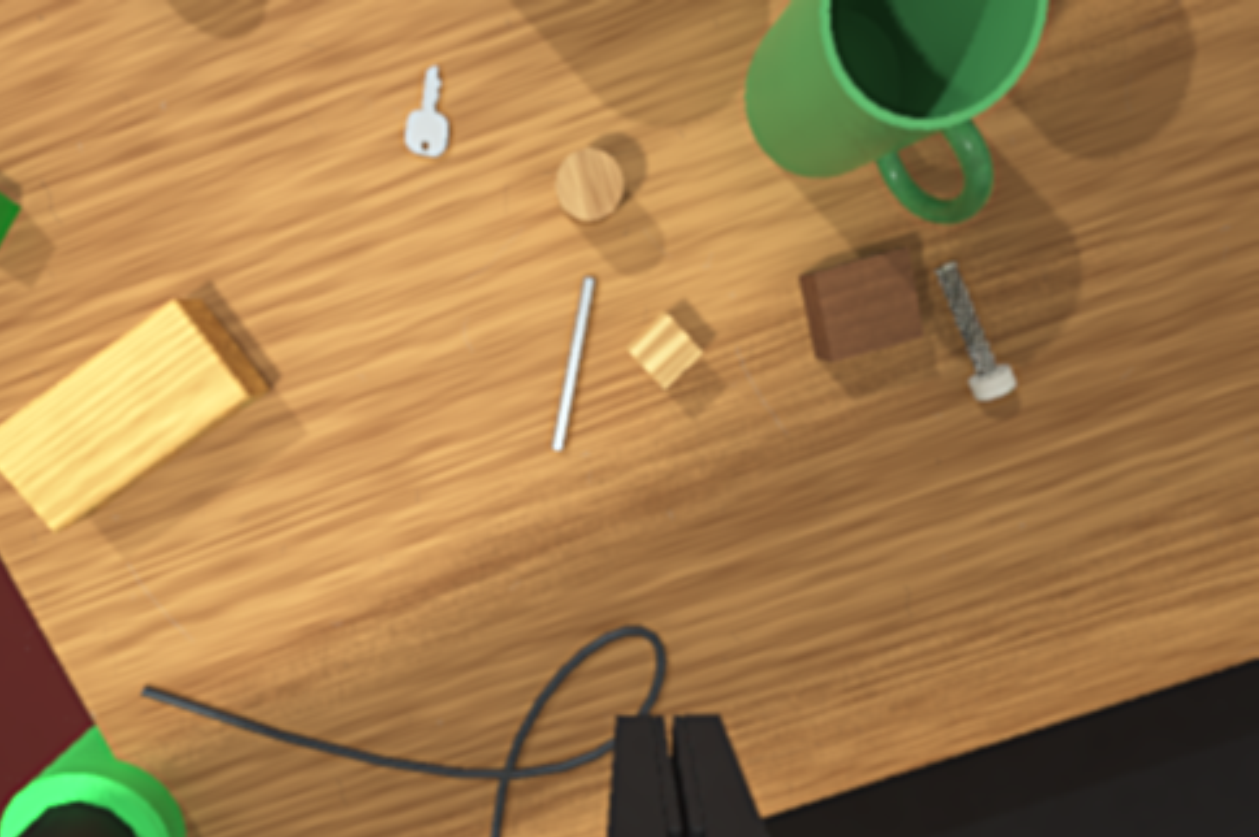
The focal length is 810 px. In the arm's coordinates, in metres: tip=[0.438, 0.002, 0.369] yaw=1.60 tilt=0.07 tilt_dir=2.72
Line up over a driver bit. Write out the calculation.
Driver bit: pixel (573, 362)
Where the gripper would land: (596, 436)
Error right in the image ≈ -0.012 m
Error up in the image ≈ 0.037 m
Image right, in the arm's axes = (cos(yaw), sin(yaw)) = (cos(1.60), sin(1.60)) = (-0.029, 1.000)
Image up, in the arm's axes = (-sin(yaw), cos(yaw)) = (-1.000, -0.029)
Move = error right · image right + error up · image up = -0.012 · (-0.029, 1.000) + 0.037 · (-1.000, -0.029) = (-0.037, -0.013) m
Target = tip + move = (0.438, 0.002) + (-0.037, -0.013) = (0.401, -0.011) m
Length of the move = √((-0.037)² + (-0.013)²) = 0.039 m
Lined up before the move (within 0.02 m)? 0.039 ≥ 0.02, so no
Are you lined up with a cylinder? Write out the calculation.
Cylinder: pixel (589, 185)
Where the gripper would land: (596, 436)
Error right in the image ≈ -0.004 m
Error up in the image ≈ 0.114 m
Image right, in the arm's axes = (cos(yaw), sin(yaw)) = (cos(1.60), sin(1.60)) = (-0.029, 1.000)
Image up, in the arm's axes = (-sin(yaw), cos(yaw)) = (-1.000, -0.029)
Move = error right · image right + error up · image up = -0.004 · (-0.029, 1.000) + 0.114 · (-1.000, -0.029) = (-0.114, -0.007) m
Target = tip + move = (0.438, 0.002) + (-0.114, -0.007) = (0.324, -0.005) m
Length of the move = √((-0.114)² + (-0.007)²) = 0.114 m
Lined up (within 0.02 m)? 0.114 ≥ 0.02, so no
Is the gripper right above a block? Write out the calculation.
Block: pixel (664, 349)
Where the gripper would land: (596, 436)
Error right in the image ≈ 0.030 m
Error up in the image ≈ 0.044 m
Image right, in the arm's axes = (cos(yaw), sin(yaw)) = (cos(1.60), sin(1.60)) = (-0.029, 1.000)
Image up, in the arm's axes = (-sin(yaw), cos(yaw)) = (-1.000, -0.029)
Move = error right · image right + error up · image up = 0.030 · (-0.029, 1.000) + 0.044 · (-1.000, -0.029) = (-0.045, 0.029) m
Target = tip + move = (0.438, 0.002) + (-0.045, 0.029) = (0.393, 0.031) m
Length of the move = √((-0.045)² + 0.029²) = 0.054 m
Lined up (within 0.02 m)? 0.054 ≥ 0.02, so no
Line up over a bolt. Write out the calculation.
Bolt: pixel (974, 339)
Where the gripper would land: (596, 436)
Error right in the image ≈ 0.180 m
Error up in the image ≈ 0.047 m
Image right, in the arm's axes = (cos(yaw), sin(yaw)) = (cos(1.60), sin(1.60)) = (-0.029, 1.000)
Image up, in the arm's axes = (-sin(yaw), cos(yaw)) = (-1.000, -0.029)
Move = error right · image right + error up · image up = 0.180 · (-0.029, 1.000) + 0.047 · (-1.000, -0.029) = (-0.052, 0.179) m
Target = tip + move = (0.438, 0.002) + (-0.052, 0.179) = (0.386, 0.181) m
Length of the move = √((-0.052)² + 0.179²) = 0.186 m
Lined up before the move (within 0.02 m)? 0.186 ≥ 0.02, so no
